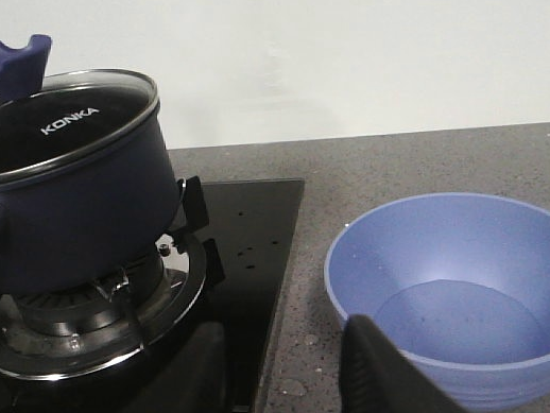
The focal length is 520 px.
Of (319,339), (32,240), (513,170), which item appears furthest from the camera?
(513,170)

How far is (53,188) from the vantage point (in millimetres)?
293

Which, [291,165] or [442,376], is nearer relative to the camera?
[442,376]

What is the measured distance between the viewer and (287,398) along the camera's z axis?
31.5cm

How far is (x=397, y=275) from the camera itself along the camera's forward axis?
1.169 feet

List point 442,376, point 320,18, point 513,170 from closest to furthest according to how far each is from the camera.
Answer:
point 442,376 → point 513,170 → point 320,18

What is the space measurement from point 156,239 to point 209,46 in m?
0.29

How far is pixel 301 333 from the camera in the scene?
1.176ft

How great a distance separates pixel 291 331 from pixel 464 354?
114 mm

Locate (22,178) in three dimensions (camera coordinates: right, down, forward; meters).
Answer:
(-0.135, -0.015, 0.283)

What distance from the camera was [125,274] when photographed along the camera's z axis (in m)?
0.35

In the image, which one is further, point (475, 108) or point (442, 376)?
point (475, 108)

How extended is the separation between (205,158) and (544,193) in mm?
357

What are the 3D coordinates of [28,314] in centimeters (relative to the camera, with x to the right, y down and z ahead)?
(-17.3, 7.6, 37.0)

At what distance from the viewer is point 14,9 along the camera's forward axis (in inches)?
22.84

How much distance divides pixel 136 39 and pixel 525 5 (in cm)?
39.6

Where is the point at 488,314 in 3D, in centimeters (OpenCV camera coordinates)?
(13.6, 6.9, 32.9)

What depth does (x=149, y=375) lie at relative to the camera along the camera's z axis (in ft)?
1.12

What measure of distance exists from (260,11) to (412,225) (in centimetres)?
30.3

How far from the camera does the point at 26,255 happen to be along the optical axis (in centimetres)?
30.7

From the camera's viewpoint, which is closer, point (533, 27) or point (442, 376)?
point (442, 376)

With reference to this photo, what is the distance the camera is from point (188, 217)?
44.6 cm

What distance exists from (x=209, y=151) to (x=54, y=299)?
30.3 cm
